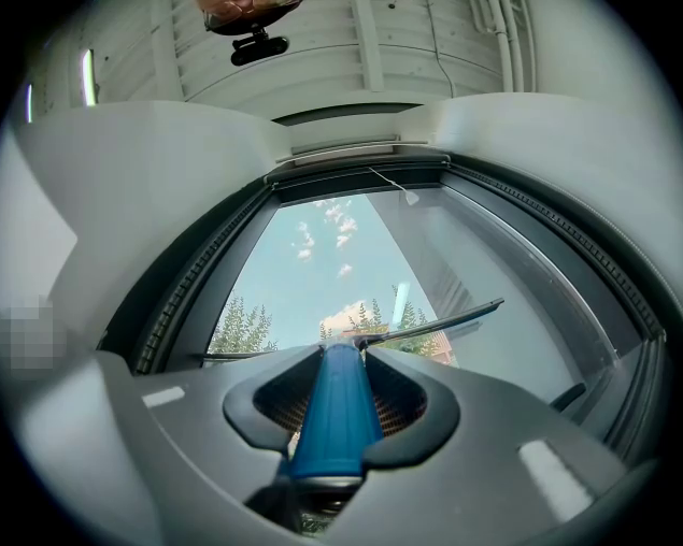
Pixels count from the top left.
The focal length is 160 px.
Quick one: the point at (200, 244) or the point at (451, 135), which is farther out from the camera? Reply in plain English.

The point at (451, 135) is more distant.

For this image, is the point at (256, 316) less than 100 millimetres away from the camera? Answer yes or no.

no

Given the point at (467, 156) and the point at (232, 189), return the one closer to the camera. Reply in plain English.

The closer one is the point at (232, 189).

What's the depth to the point at (264, 190)? Reply in plain English.

Somewhere near 459 millimetres.

Report the depth value at the point at (439, 156). Reply in plain English.

That's 474 millimetres.

Estimate the true distance between the point at (264, 190) and the point at (467, 156). Reply in plain English.

I get 719 millimetres.

